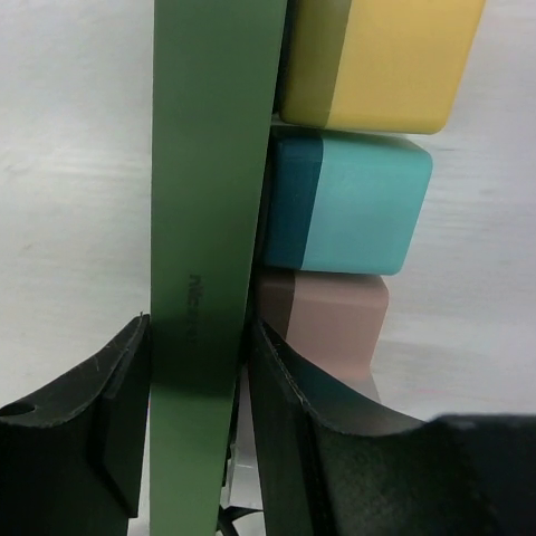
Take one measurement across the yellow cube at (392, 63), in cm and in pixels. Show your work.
True size ≈ 4.2 cm
Opposite edges: (290, 59), (463, 67)
Apparent size = √((463 - 290)² + (67 - 59)²) = 173 px
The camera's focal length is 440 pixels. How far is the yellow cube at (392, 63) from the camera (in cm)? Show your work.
Distance = focal length × true size / apparent size = 440 × 4.2 / 173 = 10.7 cm
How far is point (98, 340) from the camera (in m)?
0.20
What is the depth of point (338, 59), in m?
0.10
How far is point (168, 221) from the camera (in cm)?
11.8
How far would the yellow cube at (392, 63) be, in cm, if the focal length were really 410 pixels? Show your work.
Distance = focal length × true size / apparent size = 410 × 4.2 / 173 = 10.0 cm
